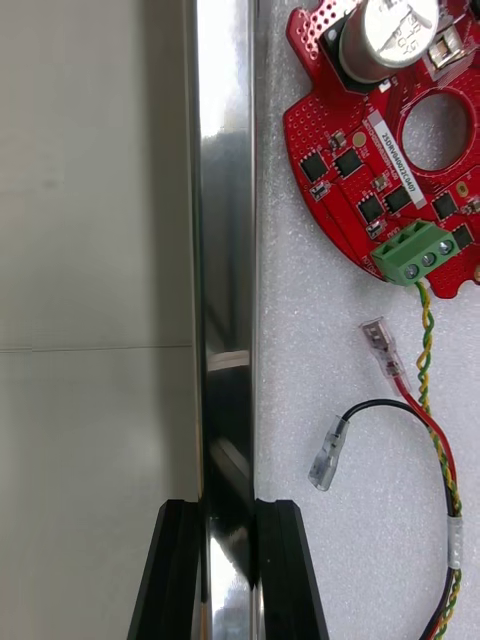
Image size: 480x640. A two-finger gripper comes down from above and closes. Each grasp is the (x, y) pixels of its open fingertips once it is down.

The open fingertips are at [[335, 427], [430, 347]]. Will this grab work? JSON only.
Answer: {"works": false, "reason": "misses"}

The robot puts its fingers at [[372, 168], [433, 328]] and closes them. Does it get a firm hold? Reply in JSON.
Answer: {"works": true}

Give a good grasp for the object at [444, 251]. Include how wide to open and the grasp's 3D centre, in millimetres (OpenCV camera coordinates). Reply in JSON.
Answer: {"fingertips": [[391, 200], [429, 297]], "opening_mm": 35, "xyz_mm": [57, -22, 124]}

